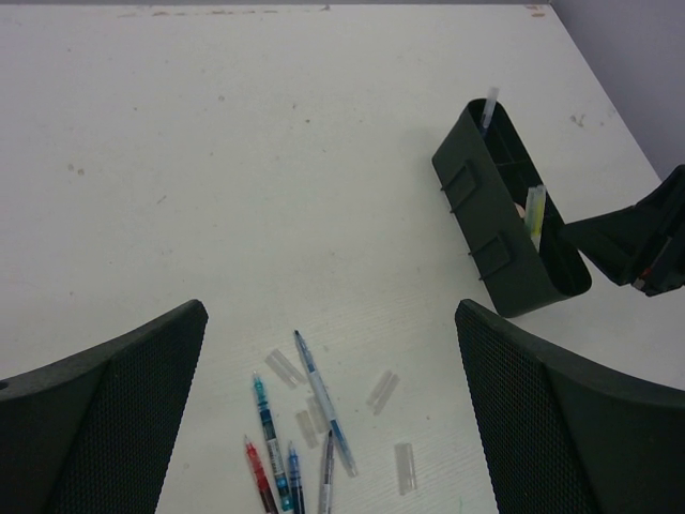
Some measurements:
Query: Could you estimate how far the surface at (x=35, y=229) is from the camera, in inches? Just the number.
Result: 15.7
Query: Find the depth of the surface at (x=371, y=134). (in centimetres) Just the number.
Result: 54.4
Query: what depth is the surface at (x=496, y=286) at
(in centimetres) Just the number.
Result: 48.0
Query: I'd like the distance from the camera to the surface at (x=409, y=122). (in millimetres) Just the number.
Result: 568
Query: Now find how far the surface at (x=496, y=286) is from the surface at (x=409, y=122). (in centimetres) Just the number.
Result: 25.1
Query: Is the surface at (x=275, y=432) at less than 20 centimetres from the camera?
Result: no
